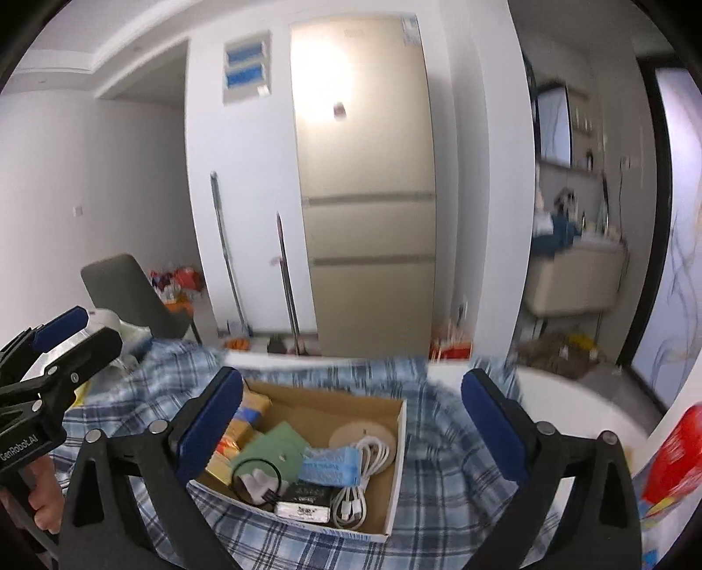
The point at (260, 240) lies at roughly 1.616 meters from the camera.
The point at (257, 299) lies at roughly 1.794 meters from the camera.
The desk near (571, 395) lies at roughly 0.314 meters from the camera.
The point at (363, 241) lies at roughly 1.049 meters from the camera.
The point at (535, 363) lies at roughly 1.395 meters from the camera.
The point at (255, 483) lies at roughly 0.219 meters from the camera.
